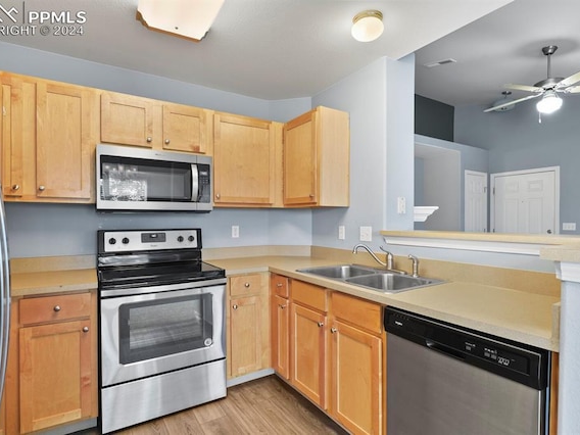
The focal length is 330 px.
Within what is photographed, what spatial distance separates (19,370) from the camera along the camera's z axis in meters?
1.72

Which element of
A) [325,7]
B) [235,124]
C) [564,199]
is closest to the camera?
[325,7]

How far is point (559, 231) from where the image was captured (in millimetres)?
4731

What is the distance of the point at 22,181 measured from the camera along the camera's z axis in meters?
1.97

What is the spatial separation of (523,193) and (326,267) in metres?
4.30

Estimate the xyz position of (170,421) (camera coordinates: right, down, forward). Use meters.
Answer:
(-0.76, 1.29, 2.06)

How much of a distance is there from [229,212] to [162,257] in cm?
74

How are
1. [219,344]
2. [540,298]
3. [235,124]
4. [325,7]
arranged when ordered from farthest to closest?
[235,124], [219,344], [325,7], [540,298]

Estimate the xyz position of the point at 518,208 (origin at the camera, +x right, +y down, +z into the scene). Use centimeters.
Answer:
(357, -14, 517)

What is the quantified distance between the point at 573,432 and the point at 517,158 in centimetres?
526

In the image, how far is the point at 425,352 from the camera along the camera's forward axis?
141 centimetres

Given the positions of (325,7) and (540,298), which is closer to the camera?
(540,298)

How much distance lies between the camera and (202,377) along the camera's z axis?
220 centimetres

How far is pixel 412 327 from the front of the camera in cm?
145

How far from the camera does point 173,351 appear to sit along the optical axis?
211 cm

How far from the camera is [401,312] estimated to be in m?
1.51

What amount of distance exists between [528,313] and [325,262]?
1561mm

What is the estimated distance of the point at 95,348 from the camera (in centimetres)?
189

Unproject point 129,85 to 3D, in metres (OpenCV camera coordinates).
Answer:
(-1.31, -1.08, 2.64)

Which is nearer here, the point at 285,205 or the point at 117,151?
the point at 117,151

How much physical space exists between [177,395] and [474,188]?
5.14 m

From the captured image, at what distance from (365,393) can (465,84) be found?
3.98 metres

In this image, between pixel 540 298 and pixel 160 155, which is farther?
pixel 160 155
